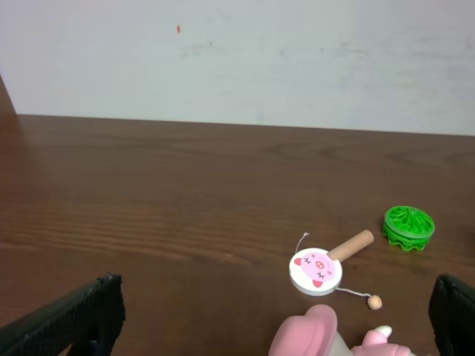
Which direction of camera yaw, right or left, would take the wooden handle farther from the middle of the image? left
Is it true that the pink toy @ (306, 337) is closer to the camera than the wooden handle? yes
Suppose a check flags an error unless the wooden handle sits right of the gripper from the camera's view. Would the check pass? yes
